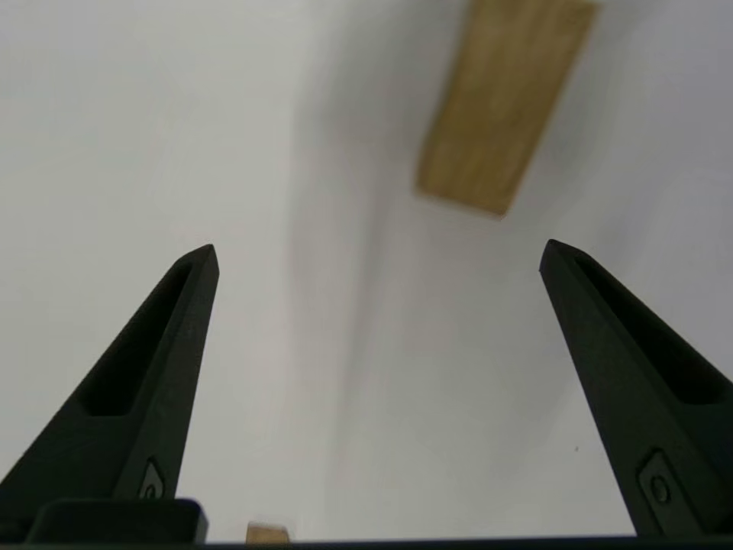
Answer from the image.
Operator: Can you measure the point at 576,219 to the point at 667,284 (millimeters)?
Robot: 46
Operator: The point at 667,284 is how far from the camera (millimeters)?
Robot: 186
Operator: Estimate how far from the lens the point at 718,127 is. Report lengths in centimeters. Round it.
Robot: 16
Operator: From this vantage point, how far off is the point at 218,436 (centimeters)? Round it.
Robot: 26
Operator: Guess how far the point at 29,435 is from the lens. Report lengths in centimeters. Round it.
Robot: 27
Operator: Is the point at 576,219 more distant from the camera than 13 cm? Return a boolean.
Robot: True
